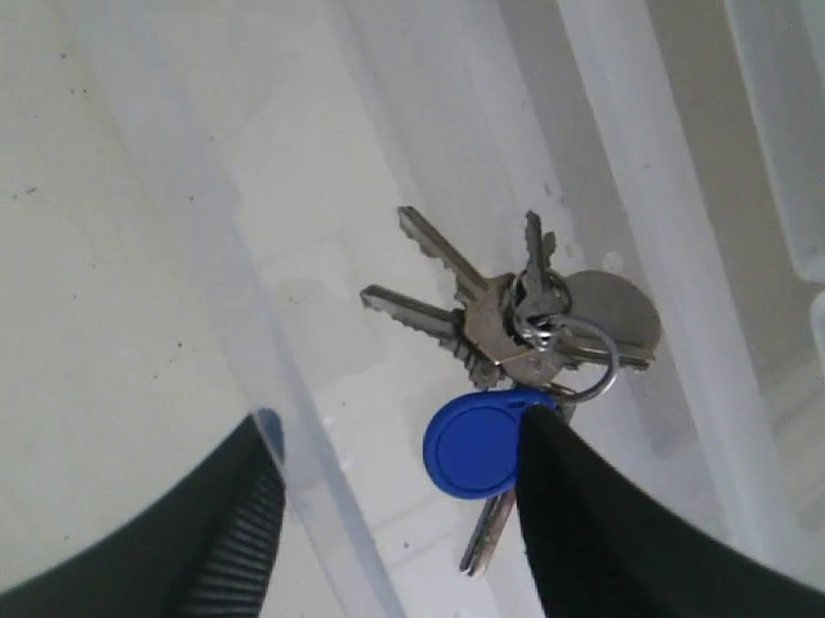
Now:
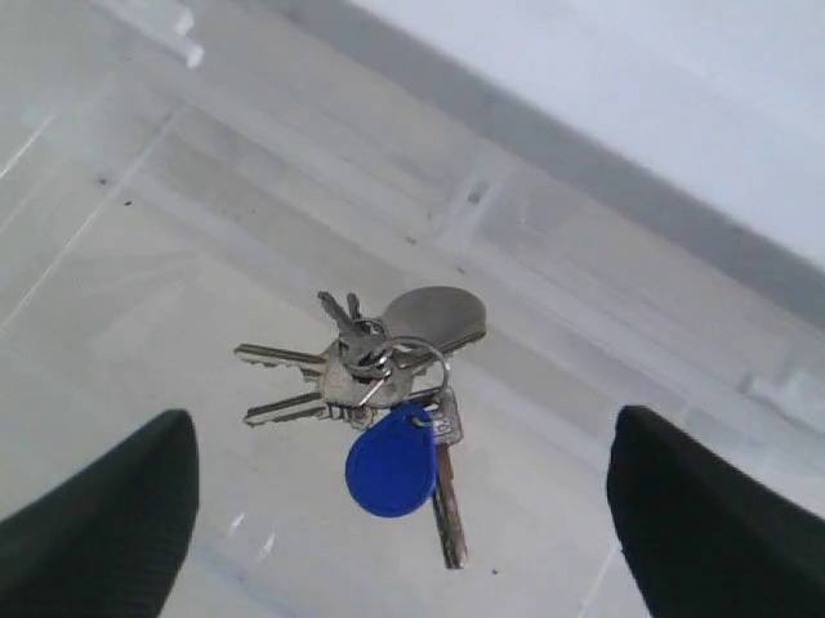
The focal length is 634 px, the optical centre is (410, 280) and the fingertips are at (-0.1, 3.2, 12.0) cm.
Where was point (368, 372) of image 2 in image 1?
[529, 335]
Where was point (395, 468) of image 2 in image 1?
[485, 450]
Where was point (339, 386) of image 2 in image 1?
[489, 329]
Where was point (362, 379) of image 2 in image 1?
[519, 338]
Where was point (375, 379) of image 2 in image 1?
[530, 346]
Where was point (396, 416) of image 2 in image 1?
[521, 396]
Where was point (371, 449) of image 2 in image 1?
[474, 417]
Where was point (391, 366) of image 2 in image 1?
[552, 343]
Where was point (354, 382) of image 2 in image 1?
[504, 334]
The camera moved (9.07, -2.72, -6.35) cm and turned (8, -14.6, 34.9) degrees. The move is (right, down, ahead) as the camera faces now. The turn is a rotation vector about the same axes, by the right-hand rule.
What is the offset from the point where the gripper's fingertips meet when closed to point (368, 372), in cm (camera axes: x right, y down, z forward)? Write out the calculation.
In image 1: (529, 335)
Lens distortion: small
Corrected for the turn = (529, 335) rotated by (-8, 14.6, -34.9) degrees = (741, 291)
Disparity in x = 741 - 368 = 373 px
Pixels from centre = 741 - 410 = 331 px
Depth = (focal length * move right - pixels from centre * move ahead) / disparity = (634 * 9.07 - 331 * (-6.35)) / 373 = (5750.38 - (-2101.85)) / 373 = 7852.23 / 373 = 21.1 cm
Right of the camera = (x - centre x) * depth / focal length = (368 - 410) * 21.1 / 634 = -1.4 cm
Down from the camera = (y - centre y) * depth / focal length = (372 - 280) * 21.1 / 634 = 3.1 cm
From the fingertips = (right, down, depth) - fingertips = (-1.4, 3.1, 21.1) - (-0.1, 3.2, 12.0) = (-1.3, -0.1, 9.1) cm
If I closed now, would that point be between the fingertips? no
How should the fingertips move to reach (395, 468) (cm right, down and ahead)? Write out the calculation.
In image 1: (485, 450)
Lens distortion: small
Corrected for the turn = (485, 450) rotated by (-8, 14.6, -34.9) degrees = (782, 426)
Disparity in x = 782 - 395 = 387 px
Pixels from centre = 782 - 410 = 372 px
Depth = (focal length * move right - pixels from centre * move ahead) / disparity = (634 * 9.07 - 372 * (-6.35)) / 387 = (5750.38 - (-2362.2)) / 387 = 8112.58 / 387 = 21.0 cm
Right of the camera = (x - centre x) * depth / focal length = (395 - 410) * 21.0 / 634 = -0.5 cm
Down from the camera = (y - centre y) * depth / focal length = (468 - 280) * 21.0 / 634 = 6.2 cm
From the fingertips = (right, down, depth) - fingertips = (-0.5, 6.2, 21.0) - (-0.1, 3.2, 12.0) = (-0.4, 3.0, 9.0) cm
If I closed now, would that point be between the fingertips? no
